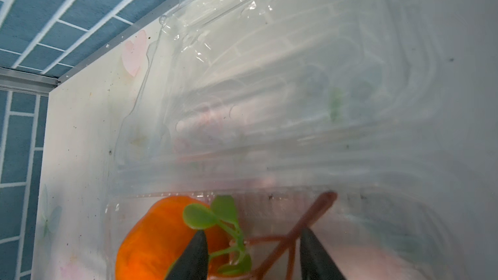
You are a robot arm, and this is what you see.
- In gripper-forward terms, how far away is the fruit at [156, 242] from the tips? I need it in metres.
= 0.013
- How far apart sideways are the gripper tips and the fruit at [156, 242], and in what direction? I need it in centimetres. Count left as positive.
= 4.9
